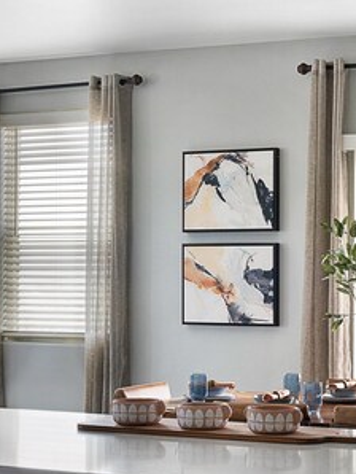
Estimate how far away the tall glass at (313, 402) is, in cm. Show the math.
Endpoints: (312, 381), (312, 423)
Real size ≈ 17.0 cm
Size in pixels = 423 - 381 = 42 px
Focal length ≈ 1250 px
Depth = focal length · real size / size in pixels = 1250 · 17.0 / 42 = 506.0 cm
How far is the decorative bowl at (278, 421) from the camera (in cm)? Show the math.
Endpoints: (246, 419), (303, 419)
Real size ≈ 16.3 cm
Size in pixels = 303 - 246 = 57 px
Depth = focal length · real size / size in pixels = 1250 · 16.3 / 57 = 357.5 cm
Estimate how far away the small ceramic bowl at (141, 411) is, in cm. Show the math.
Endpoints: (110, 410), (165, 412)
Real size ≈ 16.6 cm
Size in pixels = √((165 - 110)² + (412 - 410)²) = 55 px
Depth = focal length · real size / size in pixels = 1250 · 16.6 / 55 = 377.3 cm
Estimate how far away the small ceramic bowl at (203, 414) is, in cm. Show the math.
Endpoints: (175, 415), (231, 415)
Real size ≈ 16.6 cm
Size in pixels = 231 - 175 = 56 px
Depth = focal length · real size / size in pixels = 1250 · 16.6 / 56 = 370.5 cm
